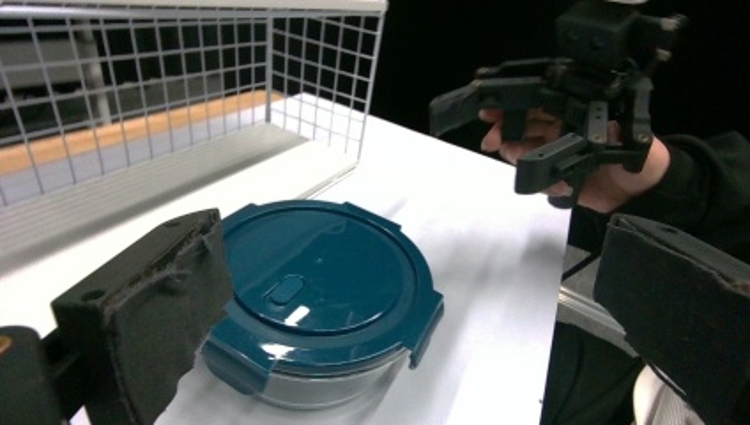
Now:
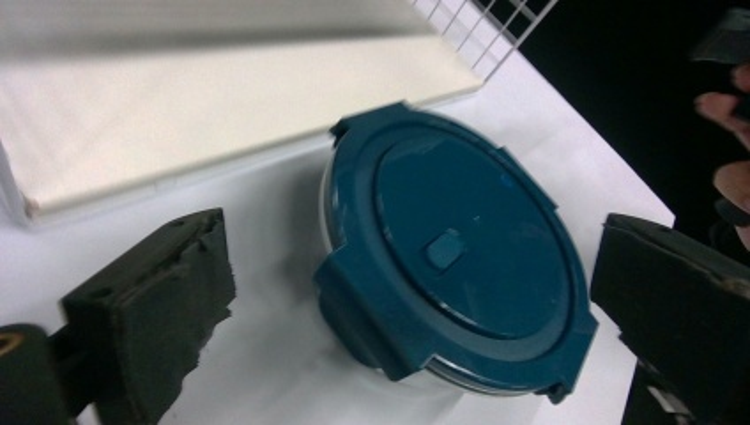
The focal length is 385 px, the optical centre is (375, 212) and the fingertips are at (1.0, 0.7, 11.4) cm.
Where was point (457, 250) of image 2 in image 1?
[298, 286]
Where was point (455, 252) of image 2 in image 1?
[296, 288]
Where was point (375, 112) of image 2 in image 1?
[233, 215]
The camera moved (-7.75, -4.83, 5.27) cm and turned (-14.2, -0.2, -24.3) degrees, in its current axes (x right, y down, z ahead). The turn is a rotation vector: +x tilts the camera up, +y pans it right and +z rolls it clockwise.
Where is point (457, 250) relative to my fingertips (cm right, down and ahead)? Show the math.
Match in image 1: (298, 286)
Lens distortion: small
Without the rotation = (298, 286) rotated by (14.2, 0.2, 24.3) degrees = (296, 155)
Parallax in x = 296 - 457 = -161 px
Pixels from centre = 296 - 375 = -79 px
Depth = (focal length * move right - pixels from centre * move ahead) / parallax = (385 * (-7.75) - (-79) * 5.27) / (-161) = (-2983.75 - (-416.33)) / (-161) = -2567.42 / (-161) = 15.9 cm
Right of the camera = (x - centre x) * depth / focal length = (457 - 375) * 15.9 / 385 = 3.4 cm
Down from the camera = (y - centre y) * depth / focal length = (250 - 212) * 15.9 / 385 = 1.6 cm
From the fingertips = (right, down, depth) - fingertips = (3.4, 1.6, 15.9) - (1.0, 0.7, 11.4) = (2.4, 0.9, 4.5) cm
Between the fingers? no
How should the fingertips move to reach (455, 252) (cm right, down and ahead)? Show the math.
Match in image 1: (296, 288)
Lens distortion: small
Without the rotation = (296, 288) rotated by (14.2, 0.2, 24.3) degrees = (294, 156)
Parallax in x = 294 - 455 = -161 px
Pixels from centre = 294 - 375 = -81 px
Depth = (focal length * move right - pixels from centre * move ahead) / parallax = (385 * (-7.75) - (-81) * 5.27) / (-161) = (-2983.75 - (-426.87)) / (-161) = -2556.88 / (-161) = 15.9 cm
Right of the camera = (x - centre x) * depth / focal length = (455 - 375) * 15.9 / 385 = 3.3 cm
Down from the camera = (y - centre y) * depth / focal length = (252 - 212) * 15.9 / 385 = 1.7 cm
From the fingertips = (right, down, depth) - fingertips = (3.3, 1.7, 15.9) - (1.0, 0.7, 11.4) = (2.3, 1.0, 4.5) cm
Between the fingers? no
